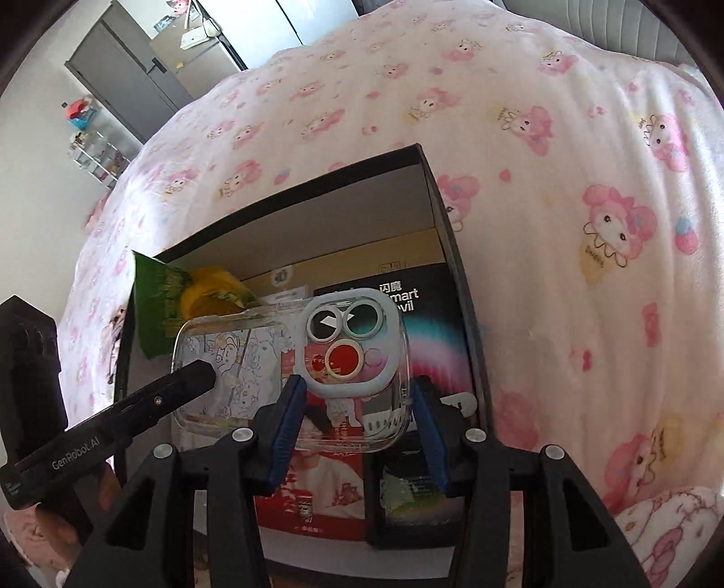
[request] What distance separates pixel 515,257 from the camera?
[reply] approximately 19.1 cm
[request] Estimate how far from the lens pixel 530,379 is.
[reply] approximately 15.9 cm
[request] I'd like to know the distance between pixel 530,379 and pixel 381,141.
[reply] approximately 29.9 cm
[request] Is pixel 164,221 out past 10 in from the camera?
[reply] yep
